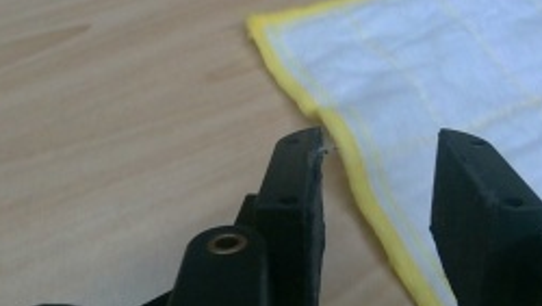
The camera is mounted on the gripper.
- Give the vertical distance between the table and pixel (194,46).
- around 0.0 cm
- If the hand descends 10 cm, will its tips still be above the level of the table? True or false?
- false
